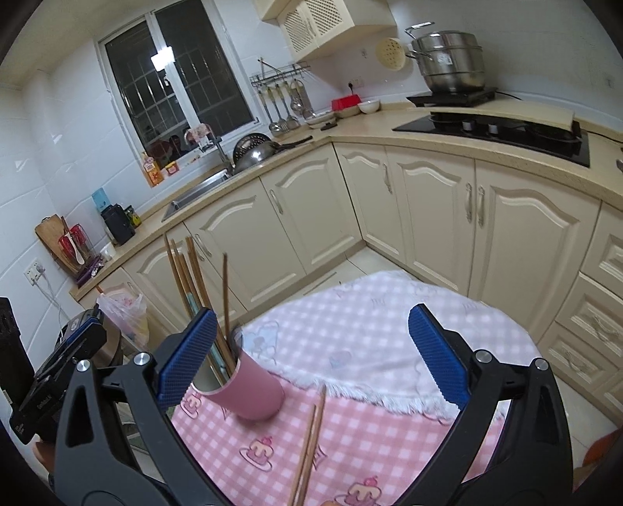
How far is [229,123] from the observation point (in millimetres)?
1516

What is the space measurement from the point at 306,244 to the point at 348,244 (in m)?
0.297

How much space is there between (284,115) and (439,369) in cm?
179.3

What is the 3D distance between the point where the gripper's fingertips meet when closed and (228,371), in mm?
207

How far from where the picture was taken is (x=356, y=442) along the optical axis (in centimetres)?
20.1

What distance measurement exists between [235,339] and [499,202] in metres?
0.716

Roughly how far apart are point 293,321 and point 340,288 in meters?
0.100

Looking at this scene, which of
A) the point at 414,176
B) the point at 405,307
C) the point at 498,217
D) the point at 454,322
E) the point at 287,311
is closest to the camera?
the point at 454,322

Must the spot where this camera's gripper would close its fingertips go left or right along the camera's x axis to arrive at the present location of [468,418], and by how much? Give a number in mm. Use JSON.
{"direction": "right", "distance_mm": 39}

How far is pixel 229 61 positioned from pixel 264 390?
1.880m

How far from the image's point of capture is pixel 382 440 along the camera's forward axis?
19.3cm

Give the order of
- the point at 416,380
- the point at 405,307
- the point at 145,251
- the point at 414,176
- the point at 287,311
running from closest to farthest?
the point at 416,380, the point at 405,307, the point at 287,311, the point at 414,176, the point at 145,251

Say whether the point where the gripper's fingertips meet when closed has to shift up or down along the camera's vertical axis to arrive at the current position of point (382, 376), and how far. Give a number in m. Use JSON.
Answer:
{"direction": "down", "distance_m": 0.138}

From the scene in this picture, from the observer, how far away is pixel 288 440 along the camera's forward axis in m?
0.225

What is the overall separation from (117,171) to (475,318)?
186.9 cm

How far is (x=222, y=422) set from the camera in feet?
0.865

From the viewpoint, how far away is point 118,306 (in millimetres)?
878

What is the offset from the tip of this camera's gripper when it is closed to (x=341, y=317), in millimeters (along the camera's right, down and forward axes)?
(43, 87, 236)

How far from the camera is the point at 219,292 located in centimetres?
123.8

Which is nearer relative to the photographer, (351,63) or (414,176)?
(414,176)

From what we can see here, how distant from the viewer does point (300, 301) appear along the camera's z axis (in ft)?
1.406

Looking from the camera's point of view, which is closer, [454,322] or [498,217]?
[454,322]

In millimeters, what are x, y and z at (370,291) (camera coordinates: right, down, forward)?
(94, 86, 385)

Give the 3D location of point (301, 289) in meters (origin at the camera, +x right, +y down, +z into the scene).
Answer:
(-0.076, 0.307, 1.483)

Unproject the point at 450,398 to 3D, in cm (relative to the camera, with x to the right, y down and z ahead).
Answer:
(4.9, 5.7, 6.2)

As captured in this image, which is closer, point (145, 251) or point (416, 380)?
point (416, 380)

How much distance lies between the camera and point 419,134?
737mm
